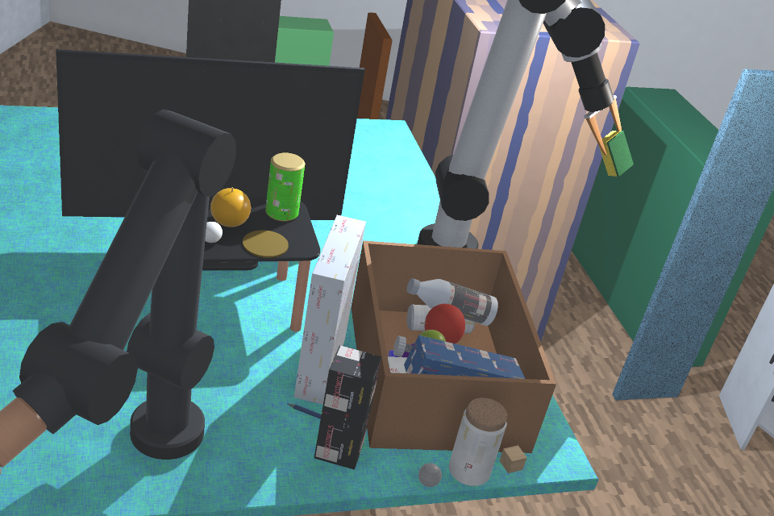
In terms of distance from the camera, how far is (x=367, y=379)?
1.493 m

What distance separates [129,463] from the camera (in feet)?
5.043

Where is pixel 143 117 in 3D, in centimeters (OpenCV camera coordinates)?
(-48.0, -27.7, 184.7)

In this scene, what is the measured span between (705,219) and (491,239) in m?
0.664

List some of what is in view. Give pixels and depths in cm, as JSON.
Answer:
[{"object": "monitor", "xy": [212, 97], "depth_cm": 185.5}, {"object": "box", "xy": [328, 306], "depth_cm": 159.8}]

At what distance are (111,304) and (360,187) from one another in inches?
50.47

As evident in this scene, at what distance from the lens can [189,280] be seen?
1.394 m

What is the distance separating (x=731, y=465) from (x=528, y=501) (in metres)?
0.774

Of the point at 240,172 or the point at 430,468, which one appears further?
the point at 240,172

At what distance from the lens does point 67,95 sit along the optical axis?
1.787m

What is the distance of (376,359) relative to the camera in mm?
1537

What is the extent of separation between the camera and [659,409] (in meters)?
3.313

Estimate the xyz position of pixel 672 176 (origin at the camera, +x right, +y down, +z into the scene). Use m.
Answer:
(1.021, -0.289, 3.355)

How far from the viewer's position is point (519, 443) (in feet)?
5.546

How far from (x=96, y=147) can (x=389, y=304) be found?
26.42 inches

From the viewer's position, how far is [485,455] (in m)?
1.570

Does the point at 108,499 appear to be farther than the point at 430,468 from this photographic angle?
No

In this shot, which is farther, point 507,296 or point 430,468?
point 507,296
